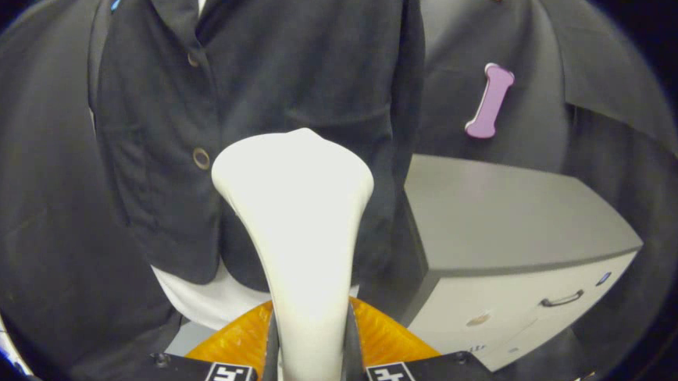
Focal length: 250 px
Prompt: How much deeper does the white shirt at x=200, y=298 sit in the image than the smooth white plastic garment steamer at x=300, y=228?
Response: It's 158 millimeters farther away.

Prompt: Ranking the black cloth jacket at x=269, y=103 and the point at x=412, y=374 by distance from the camera, which comes out farther?
Response: The black cloth jacket at x=269, y=103.

Prompt: Depth reading at the grey-topped white cabinet at x=512, y=228?
Response: It's about 229 millimeters away.

Prompt: is the camera less than 400 millimeters away from the round brass-coloured button at x=201, y=158
(yes/no)
Response: Yes.

Prompt: Which of the point at x=269, y=310 and the point at x=386, y=180 is the camera farther from?
Response: The point at x=386, y=180 sits farther back.

Prompt: Say whether the point at x=447, y=315 is located less than 300 millimeters from the camera that shot this. (yes/no)
Response: Yes.

Prompt: I'm checking: the point at x=190, y=191 further than 500 millimeters from the camera? (yes/no)
Response: No.

